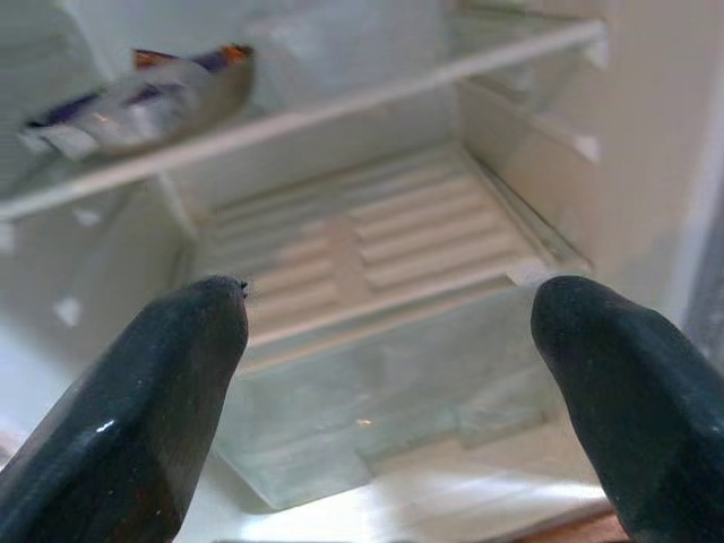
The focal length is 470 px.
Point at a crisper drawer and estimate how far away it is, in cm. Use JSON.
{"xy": [393, 272], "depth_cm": 38.6}
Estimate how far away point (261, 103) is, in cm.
27.6
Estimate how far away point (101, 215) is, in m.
0.390
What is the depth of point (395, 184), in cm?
49.6
